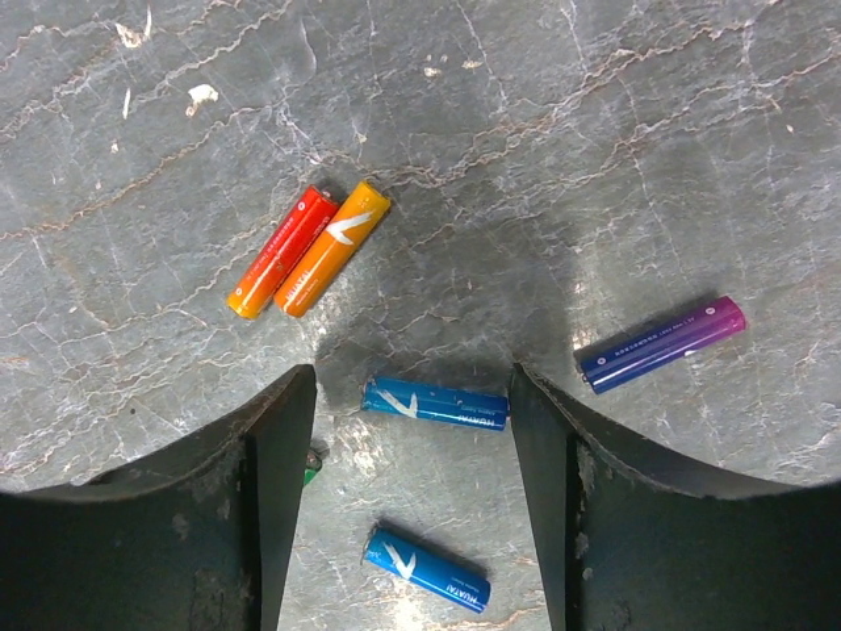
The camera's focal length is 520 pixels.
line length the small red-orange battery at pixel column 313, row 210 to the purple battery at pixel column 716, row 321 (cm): 11.1
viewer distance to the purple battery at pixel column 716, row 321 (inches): 5.3
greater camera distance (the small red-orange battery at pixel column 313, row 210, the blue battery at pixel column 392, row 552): blue battery
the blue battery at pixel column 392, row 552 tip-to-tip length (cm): 4.2
